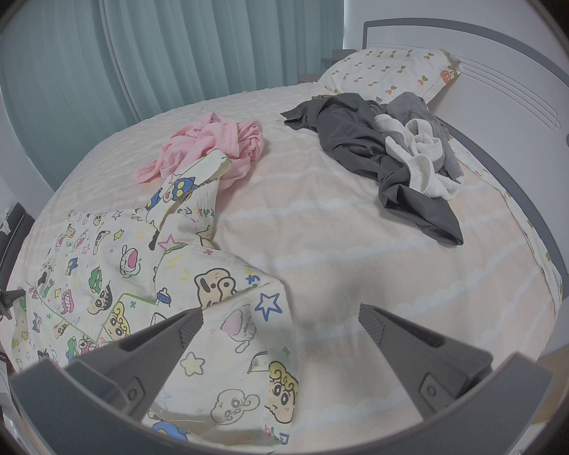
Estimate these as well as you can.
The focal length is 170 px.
the spot at pixel (339, 91) to the spot at pixel (232, 175) depth separation (millimetres):
382
farther of the spot at pixel (379, 222) and the spot at pixel (303, 142):
spot at pixel (303, 142)
measured distance the spot at pixel (346, 173) to the spot at pixel (386, 331) (millimetres):
258
range the spot at pixel (339, 91) to the spot at pixel (379, 222) (millimetres):
761
direct distance the spot at pixel (303, 142)–the spot at pixel (164, 184) (millimetres):
285
